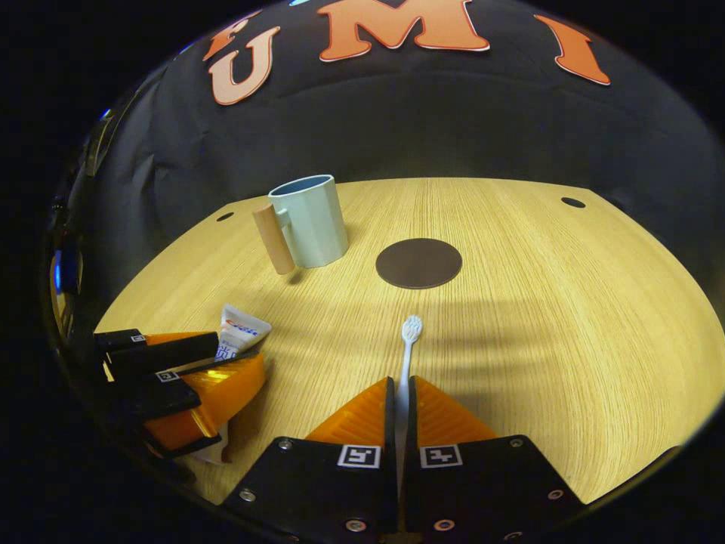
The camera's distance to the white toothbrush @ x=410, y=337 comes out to one hundred seventy-four millimetres.
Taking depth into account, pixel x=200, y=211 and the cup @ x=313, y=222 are five hundred seventy-seven millimetres apart.
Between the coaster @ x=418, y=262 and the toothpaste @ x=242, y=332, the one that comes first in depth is the toothpaste.
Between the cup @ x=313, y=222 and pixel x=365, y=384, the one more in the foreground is pixel x=365, y=384.
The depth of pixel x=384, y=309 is two hundred eight millimetres.
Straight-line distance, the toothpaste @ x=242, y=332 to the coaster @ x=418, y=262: one hundred ninety-two millimetres.
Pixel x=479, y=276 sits two hundred twenty millimetres from the camera.
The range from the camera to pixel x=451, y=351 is one hundred sixty-one millimetres.
